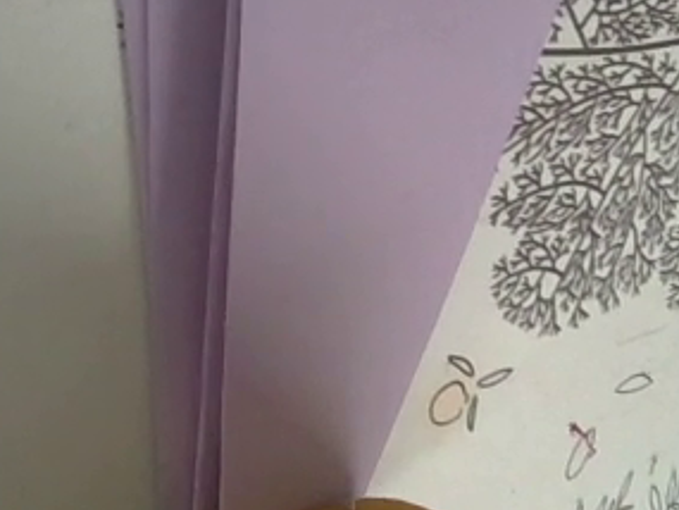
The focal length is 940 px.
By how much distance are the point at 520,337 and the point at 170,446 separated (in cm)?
4.5

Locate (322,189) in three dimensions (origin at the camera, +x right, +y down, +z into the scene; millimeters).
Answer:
(-1, -6, 84)

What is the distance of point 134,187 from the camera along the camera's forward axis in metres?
0.075

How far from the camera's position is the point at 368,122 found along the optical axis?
0.279 ft

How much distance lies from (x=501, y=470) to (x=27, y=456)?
0.061 metres

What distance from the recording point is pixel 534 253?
108 mm

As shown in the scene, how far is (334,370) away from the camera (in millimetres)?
92

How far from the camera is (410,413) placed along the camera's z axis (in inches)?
4.08

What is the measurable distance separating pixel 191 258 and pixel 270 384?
15 millimetres

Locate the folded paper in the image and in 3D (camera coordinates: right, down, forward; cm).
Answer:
(394, 58), at (0.5, -1.8, 8.4)

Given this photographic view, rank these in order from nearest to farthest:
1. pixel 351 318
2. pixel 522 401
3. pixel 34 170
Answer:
1. pixel 34 170
2. pixel 351 318
3. pixel 522 401

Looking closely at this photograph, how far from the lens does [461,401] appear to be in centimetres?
10.8

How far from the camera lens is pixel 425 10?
85 millimetres

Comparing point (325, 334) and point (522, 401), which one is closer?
point (325, 334)

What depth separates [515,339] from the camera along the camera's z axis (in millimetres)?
110

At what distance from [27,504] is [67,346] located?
1.4 cm

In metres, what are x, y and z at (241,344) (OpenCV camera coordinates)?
(-0.009, 0.008, 0.085)

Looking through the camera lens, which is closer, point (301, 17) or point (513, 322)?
point (301, 17)
